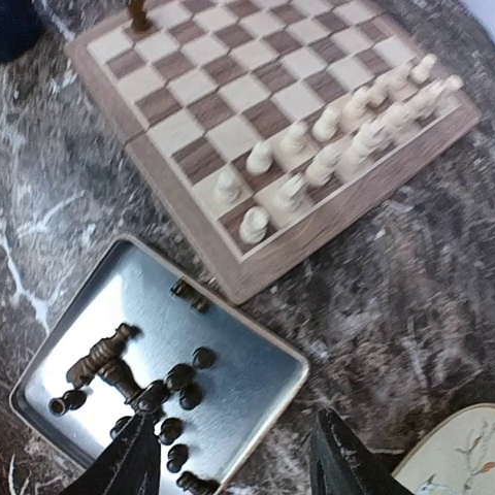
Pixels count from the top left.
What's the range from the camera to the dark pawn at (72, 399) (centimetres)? Approx. 22.1 cm.
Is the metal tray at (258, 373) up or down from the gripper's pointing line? Down.
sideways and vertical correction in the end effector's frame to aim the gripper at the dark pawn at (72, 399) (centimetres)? Left: 11.7 cm, down: 10.7 cm.
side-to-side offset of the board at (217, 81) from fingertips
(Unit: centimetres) Left: 1.5 cm.
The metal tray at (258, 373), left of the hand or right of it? Right.
